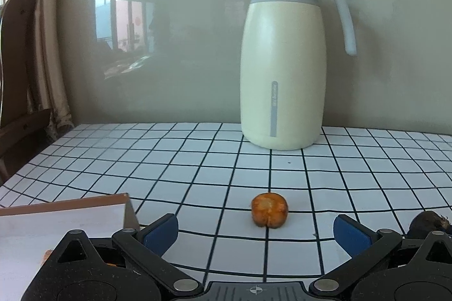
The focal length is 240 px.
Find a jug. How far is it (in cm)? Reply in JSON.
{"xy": [284, 42], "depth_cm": 28.3}
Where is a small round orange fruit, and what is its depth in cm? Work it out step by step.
Location: (269, 208)
Edges: (251, 210), (288, 210)
Span in pixels = 288 - 251 = 37 px
True span ≈ 3.4 cm
Distance = focal length · true span / span in pixels = 240 · 3.4 / 37 = 22.1 cm
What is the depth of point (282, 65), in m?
0.29
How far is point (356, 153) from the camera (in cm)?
34.7
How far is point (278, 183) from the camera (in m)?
0.28
